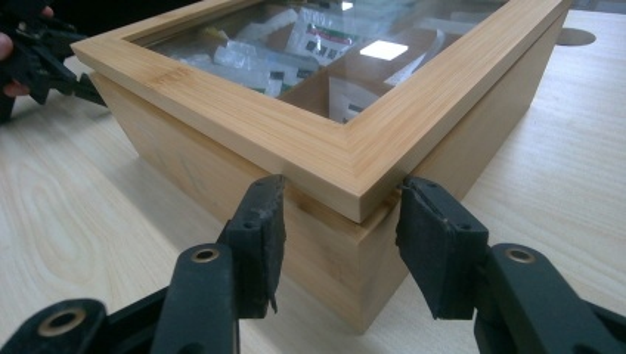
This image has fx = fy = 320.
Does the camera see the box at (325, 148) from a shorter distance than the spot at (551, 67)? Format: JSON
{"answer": true}

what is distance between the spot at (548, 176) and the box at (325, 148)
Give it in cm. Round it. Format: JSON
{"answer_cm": 18}

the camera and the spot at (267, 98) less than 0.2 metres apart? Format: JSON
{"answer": true}

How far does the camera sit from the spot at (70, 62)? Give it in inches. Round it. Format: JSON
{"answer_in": 17}

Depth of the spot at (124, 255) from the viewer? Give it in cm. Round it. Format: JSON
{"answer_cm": 20}

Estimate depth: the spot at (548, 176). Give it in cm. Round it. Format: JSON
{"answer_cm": 20}

